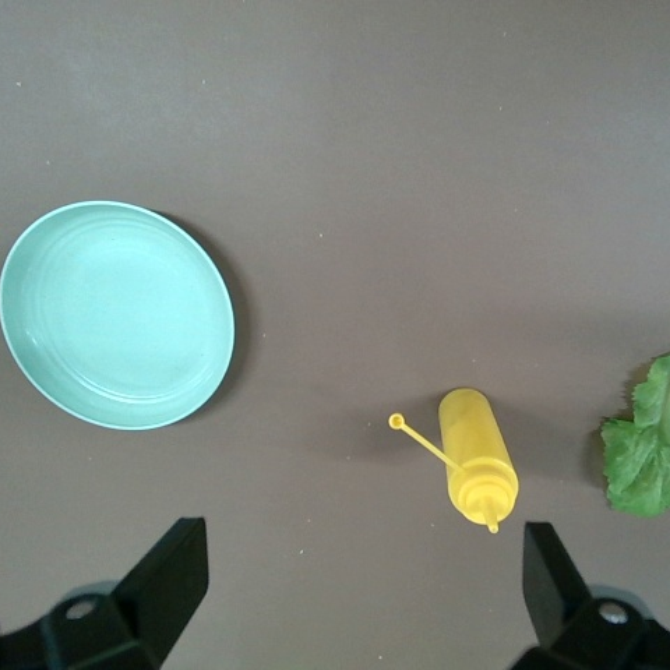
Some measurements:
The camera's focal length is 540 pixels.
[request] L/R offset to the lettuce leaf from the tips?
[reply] Probably 25.2 cm right.
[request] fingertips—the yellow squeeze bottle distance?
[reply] About 20.8 cm.
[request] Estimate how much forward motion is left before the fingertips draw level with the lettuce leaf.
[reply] Approximately 32.2 cm.
